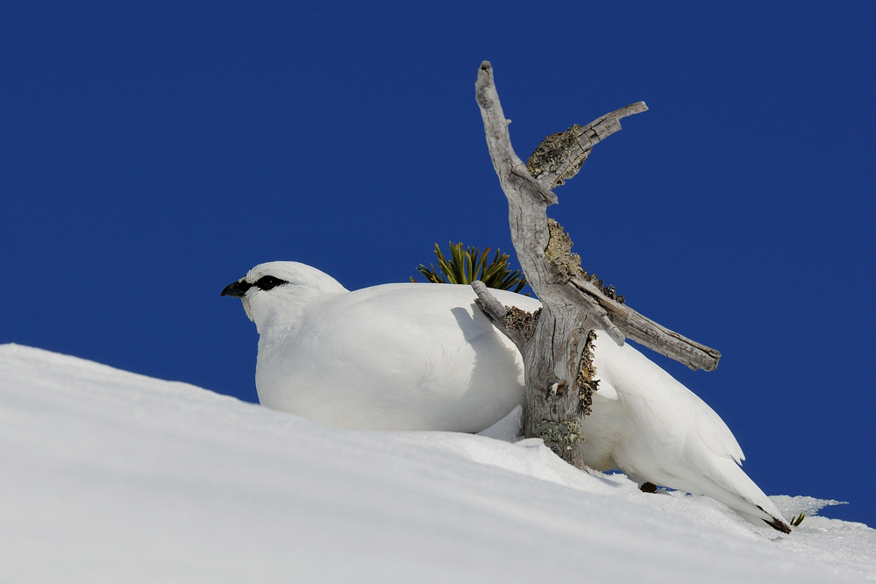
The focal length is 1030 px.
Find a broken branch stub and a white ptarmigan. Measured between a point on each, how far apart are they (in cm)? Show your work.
Broken branch stub: pixel (559, 282), depth ≈ 55.5 cm
White ptarmigan: pixel (472, 380), depth ≈ 58.4 cm
Gap across the image ≈ 7.2 cm
Depth gap = 58.4 − 55.5 = 2.9 cm
Total distance = √(gap across the image² + depth gap²) = √(7.2² + 2.9²) = 7.8 cm
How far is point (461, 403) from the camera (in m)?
0.583
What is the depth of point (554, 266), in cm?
55.3
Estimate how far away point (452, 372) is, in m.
0.578
